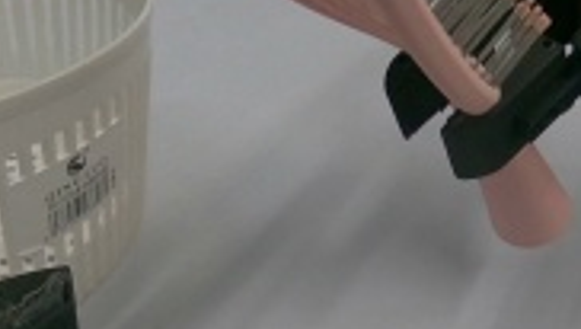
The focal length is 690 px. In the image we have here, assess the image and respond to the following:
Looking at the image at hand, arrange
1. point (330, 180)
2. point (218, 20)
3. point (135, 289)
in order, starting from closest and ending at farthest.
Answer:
point (135, 289) < point (330, 180) < point (218, 20)

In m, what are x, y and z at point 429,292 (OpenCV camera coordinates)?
(0.061, 0.056, 0.293)

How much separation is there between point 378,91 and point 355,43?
0.204 ft

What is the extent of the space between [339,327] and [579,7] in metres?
0.15

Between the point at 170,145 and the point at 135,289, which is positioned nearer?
the point at 135,289

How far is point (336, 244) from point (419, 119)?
0.11m

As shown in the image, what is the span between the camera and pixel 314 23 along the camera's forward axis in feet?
1.61

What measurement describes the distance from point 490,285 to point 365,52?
0.700 ft

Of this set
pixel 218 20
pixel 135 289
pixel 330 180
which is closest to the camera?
pixel 135 289

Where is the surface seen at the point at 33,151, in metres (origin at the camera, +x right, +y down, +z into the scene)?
(-0.073, -0.003, 0.206)

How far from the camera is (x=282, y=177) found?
1.142 ft

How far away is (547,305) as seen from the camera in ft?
0.97

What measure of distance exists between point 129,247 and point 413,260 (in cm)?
12.4

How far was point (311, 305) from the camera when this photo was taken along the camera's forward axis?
0.920 ft

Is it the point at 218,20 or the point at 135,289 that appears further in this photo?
the point at 218,20

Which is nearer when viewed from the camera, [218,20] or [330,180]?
[330,180]

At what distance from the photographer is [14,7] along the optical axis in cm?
30.7

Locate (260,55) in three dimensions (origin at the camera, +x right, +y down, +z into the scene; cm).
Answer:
(-1.7, -6.7, 44.7)

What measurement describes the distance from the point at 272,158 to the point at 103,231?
0.410 ft

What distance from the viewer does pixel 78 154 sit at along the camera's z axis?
22.1 centimetres

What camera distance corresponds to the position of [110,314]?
0.871ft

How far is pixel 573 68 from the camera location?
183 millimetres

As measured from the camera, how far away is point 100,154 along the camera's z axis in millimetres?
232
